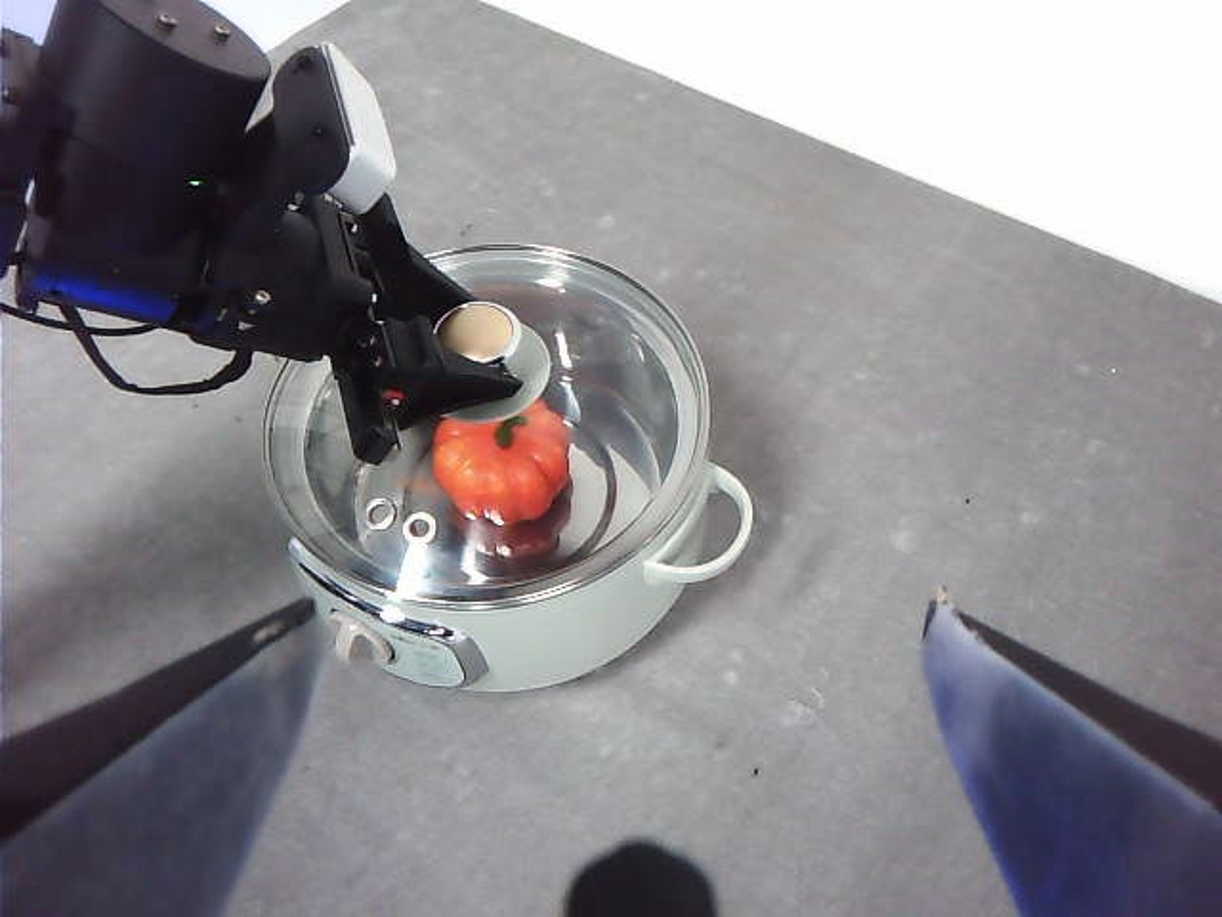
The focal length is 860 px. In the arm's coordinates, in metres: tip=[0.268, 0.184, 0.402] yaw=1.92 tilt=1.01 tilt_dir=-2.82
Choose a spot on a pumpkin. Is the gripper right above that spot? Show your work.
Pumpkin: at (501, 463)
Spot straight below the gripper: below the picture
Offset right in the picture ≈ -0.057 m
Offset up in the picture ≈ 0.229 m
Picture right, in the arm's axes = (cos(yaw), sin(yaw)) = (cos(1.92), sin(1.92)) = (-0.342, 0.940)
Picture up, in the arm's axes = (-sin(yaw), cos(yaw)) = (-0.940, -0.342)
Move = offset right * picture right + offset up * picture up = -0.057 * (-0.342, 0.940) + 0.229 * (-0.940, -0.342) = (-0.196, -0.132) m
Target = tip + move = (0.268, 0.184) + (-0.196, -0.132) = (0.072, 0.052) m
Length of the move = sqrt((-0.196)^2 + (-0.132)^2) = 0.236 m
Lined up (within 0.02 m)? 0.236 >= 0.02, so no
